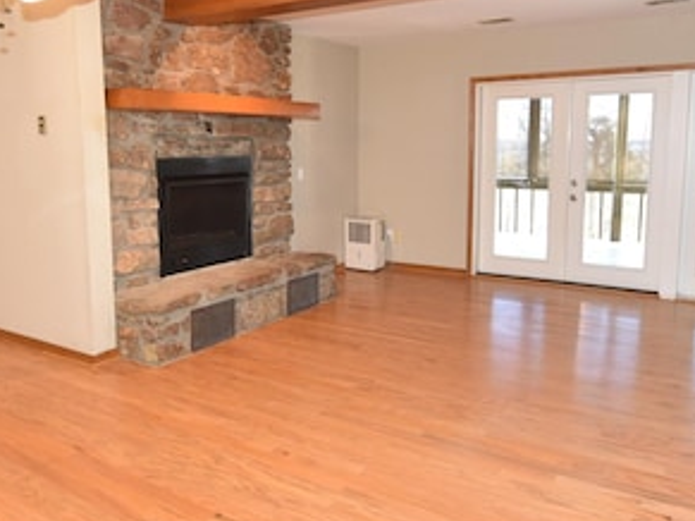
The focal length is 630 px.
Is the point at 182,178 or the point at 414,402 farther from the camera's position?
the point at 182,178

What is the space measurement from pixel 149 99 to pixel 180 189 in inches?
32.6

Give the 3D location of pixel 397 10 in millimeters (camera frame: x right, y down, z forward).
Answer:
(382, -1935, 4756)

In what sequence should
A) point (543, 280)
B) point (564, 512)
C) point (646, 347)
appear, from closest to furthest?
point (564, 512) < point (646, 347) < point (543, 280)

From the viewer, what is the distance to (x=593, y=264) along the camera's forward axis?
228 inches

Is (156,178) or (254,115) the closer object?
(156,178)

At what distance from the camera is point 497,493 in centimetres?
252

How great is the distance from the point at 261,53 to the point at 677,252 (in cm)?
384

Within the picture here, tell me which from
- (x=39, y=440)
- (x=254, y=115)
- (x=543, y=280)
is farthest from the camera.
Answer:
(x=543, y=280)

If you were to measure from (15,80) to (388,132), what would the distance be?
12.1 feet

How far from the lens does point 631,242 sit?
5.60 m

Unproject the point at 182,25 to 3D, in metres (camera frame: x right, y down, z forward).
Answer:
(-1.15, -1.65, 4.27)

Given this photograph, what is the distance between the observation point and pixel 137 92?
3759 mm

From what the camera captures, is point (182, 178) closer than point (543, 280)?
Yes

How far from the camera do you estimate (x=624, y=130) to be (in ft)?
17.9

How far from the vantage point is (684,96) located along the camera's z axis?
16.9ft

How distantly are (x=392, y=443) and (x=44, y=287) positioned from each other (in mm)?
2505

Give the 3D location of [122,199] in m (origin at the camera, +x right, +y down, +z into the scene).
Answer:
(-1.44, -0.40, 3.98)

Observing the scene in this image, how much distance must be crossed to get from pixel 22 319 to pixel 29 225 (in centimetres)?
66

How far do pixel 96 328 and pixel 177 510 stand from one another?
5.85 ft

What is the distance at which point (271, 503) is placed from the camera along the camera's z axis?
96.3 inches

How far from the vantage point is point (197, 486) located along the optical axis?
2.55 metres

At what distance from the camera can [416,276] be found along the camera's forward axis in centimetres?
637
